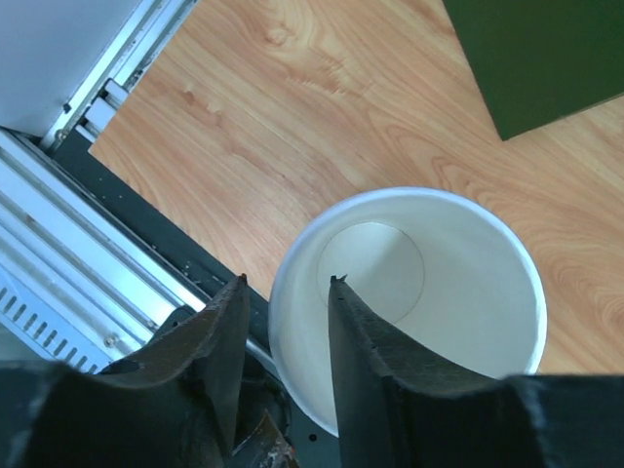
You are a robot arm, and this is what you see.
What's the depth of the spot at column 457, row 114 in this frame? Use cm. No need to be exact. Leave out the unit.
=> 33
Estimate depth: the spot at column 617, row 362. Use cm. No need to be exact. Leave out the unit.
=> 33
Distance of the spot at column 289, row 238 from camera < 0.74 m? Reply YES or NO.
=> YES
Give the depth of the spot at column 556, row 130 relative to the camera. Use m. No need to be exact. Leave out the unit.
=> 0.32
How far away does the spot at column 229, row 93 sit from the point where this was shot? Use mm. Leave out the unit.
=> 331
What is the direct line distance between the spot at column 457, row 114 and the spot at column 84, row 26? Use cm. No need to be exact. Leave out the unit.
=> 31
